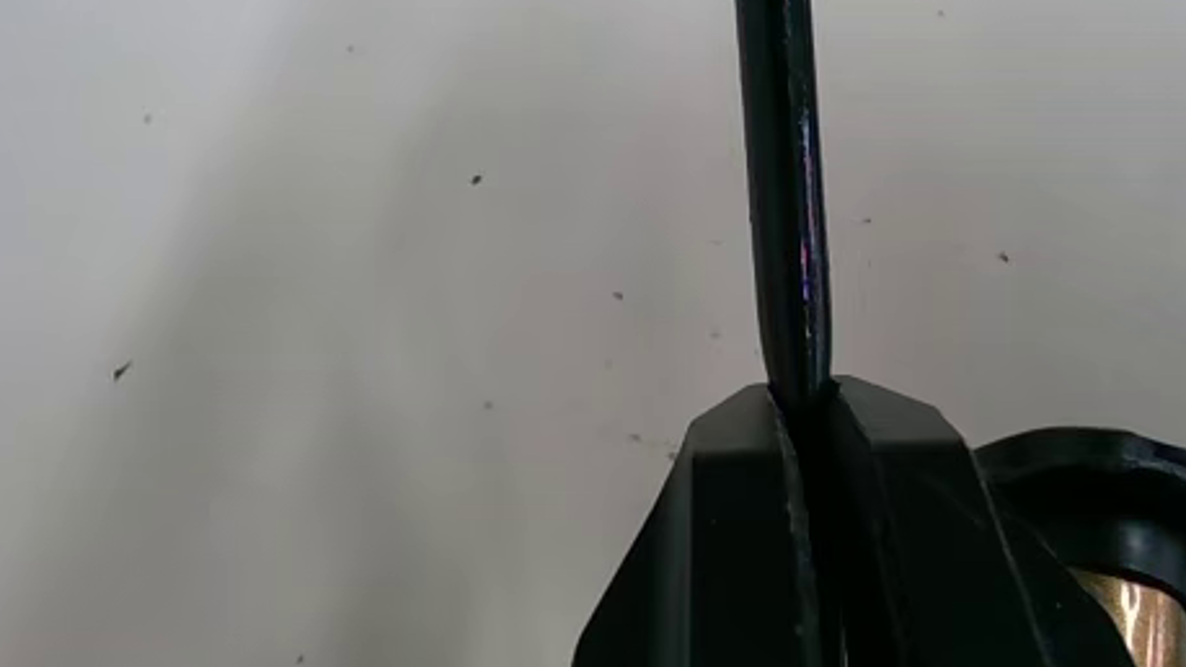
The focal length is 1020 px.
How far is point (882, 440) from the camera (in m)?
0.077
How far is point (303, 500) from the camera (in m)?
0.173
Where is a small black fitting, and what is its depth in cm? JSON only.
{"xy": [1122, 505], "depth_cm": 13.7}
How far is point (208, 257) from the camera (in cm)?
20.7
